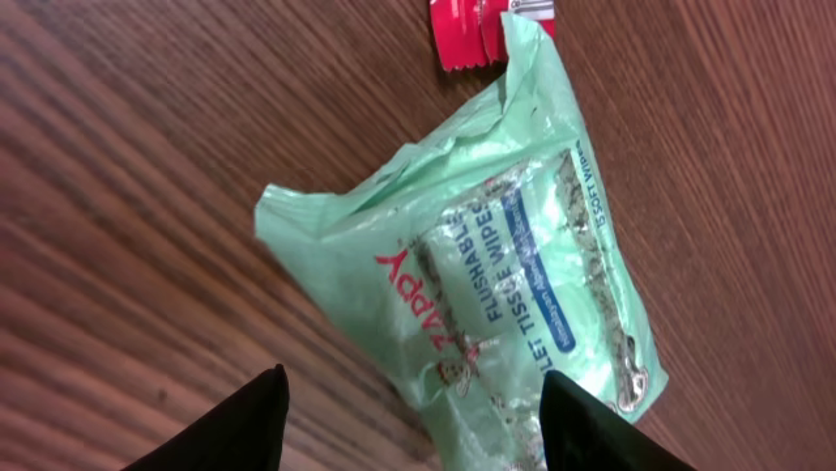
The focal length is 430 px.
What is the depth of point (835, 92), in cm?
15.3
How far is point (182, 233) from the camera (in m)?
0.098
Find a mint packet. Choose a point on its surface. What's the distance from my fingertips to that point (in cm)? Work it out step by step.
Where the fingertips would meet: pixel (413, 390), depth ≈ 9.5 cm
Mint packet: pixel (457, 263), depth ≈ 9.1 cm
Forward = object depth - fingertip depth = 9.1 - 9.5 = -0.4 cm
Right of the fingertips ≈ 1.0 cm
Down from the fingertips ≈ -2.9 cm
Straight-line distance = √(forward² + right² + down²) = √((-0.4)² + 1.0² + (-2.9)²) = 3.1 cm
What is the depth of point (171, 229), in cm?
9.7
